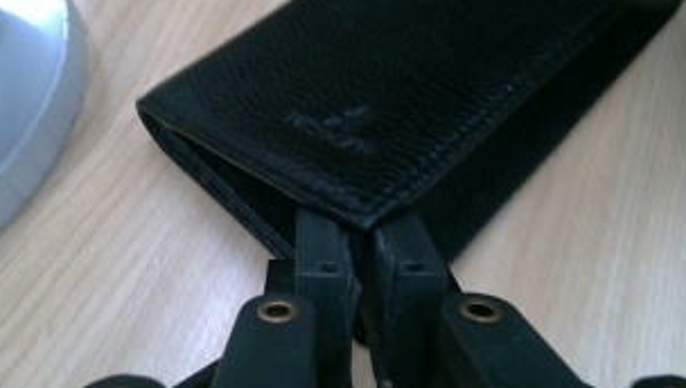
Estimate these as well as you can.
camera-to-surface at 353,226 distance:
0.087 m
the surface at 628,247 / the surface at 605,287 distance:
0.016 m
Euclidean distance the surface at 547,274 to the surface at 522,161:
0.035 m
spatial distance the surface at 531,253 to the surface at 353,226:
0.081 m
